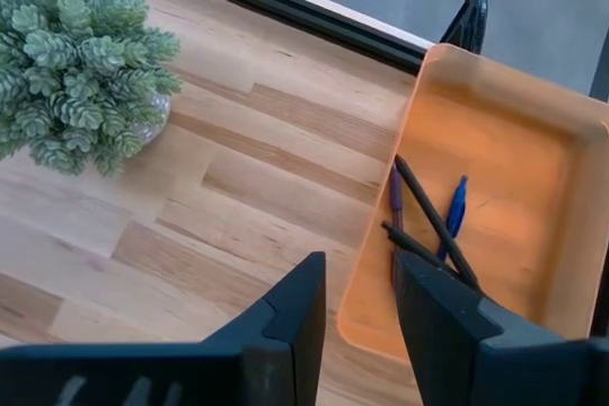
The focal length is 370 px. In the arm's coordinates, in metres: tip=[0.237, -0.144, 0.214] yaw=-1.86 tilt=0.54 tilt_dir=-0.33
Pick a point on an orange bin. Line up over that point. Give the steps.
Orange bin: at (515, 125)
Going straight down, the gripper lands at: (336, 270)
Offset right in the image ≈ 0.180 m
Offset up in the image ≈ 0.144 m
Image right, in the arm's axes = (cos(yaw), sin(yaw)) = (cos(-1.86), sin(-1.86)) = (-0.285, -0.958)
Image up, in the arm's axes = (-sin(yaw), cos(yaw)) = (0.958, -0.285)
Move = offset right × image right + offset up × image up = 0.180 × (-0.285, -0.958) + 0.144 × (0.958, -0.285) = (0.087, -0.213) m
Goal = tip + move = (0.237, -0.144) + (0.087, -0.213) = (0.324, -0.357) m
Distance to move = √(0.087² + (-0.213)²) = 0.230 m
Lined up already (within 0.02 m)? 0.230 ≥ 0.02, so no
